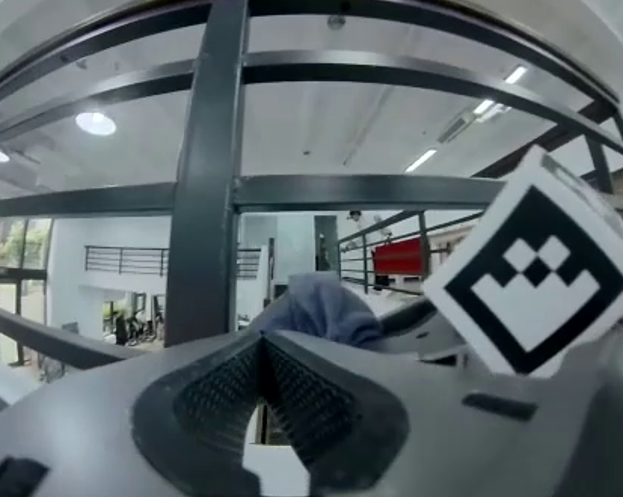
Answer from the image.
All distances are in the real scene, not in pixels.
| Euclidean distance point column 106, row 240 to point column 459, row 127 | 10.034 m |
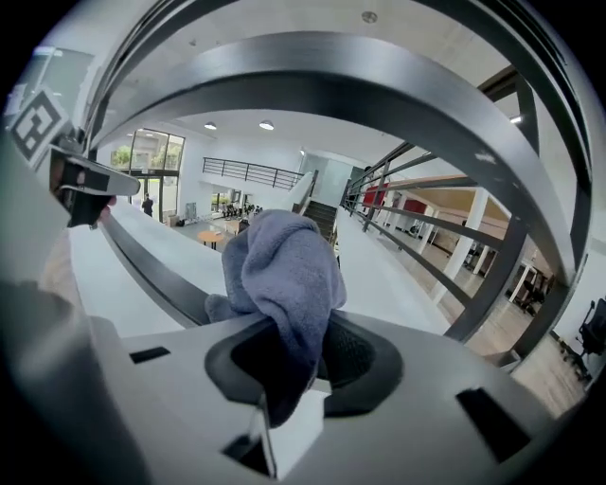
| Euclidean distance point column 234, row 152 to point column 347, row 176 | 6.166 m |
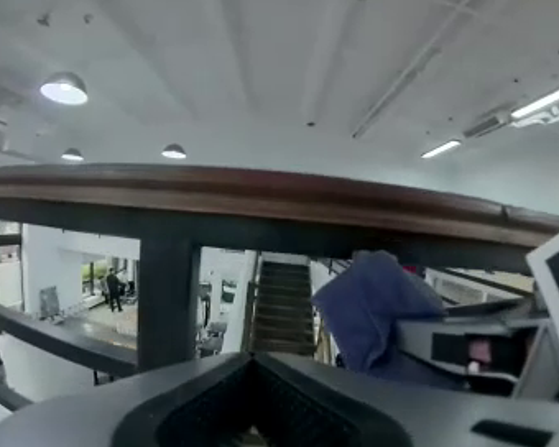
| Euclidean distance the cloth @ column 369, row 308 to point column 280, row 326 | 5.044 m |
